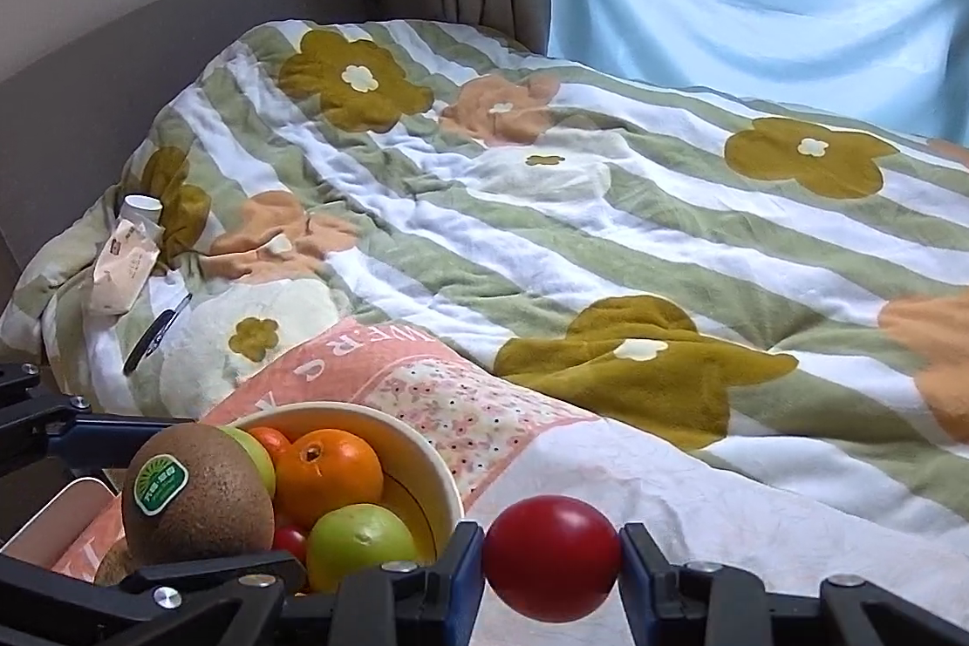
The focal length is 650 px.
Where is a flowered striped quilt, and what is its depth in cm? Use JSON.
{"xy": [713, 241], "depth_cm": 80.4}
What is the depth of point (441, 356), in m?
0.451
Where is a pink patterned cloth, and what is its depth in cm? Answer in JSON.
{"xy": [451, 397], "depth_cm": 38.6}
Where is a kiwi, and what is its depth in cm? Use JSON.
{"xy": [196, 493], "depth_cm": 15.9}
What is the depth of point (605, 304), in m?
0.741
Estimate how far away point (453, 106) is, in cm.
118.7
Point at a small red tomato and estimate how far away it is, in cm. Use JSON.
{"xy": [553, 572], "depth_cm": 12.9}
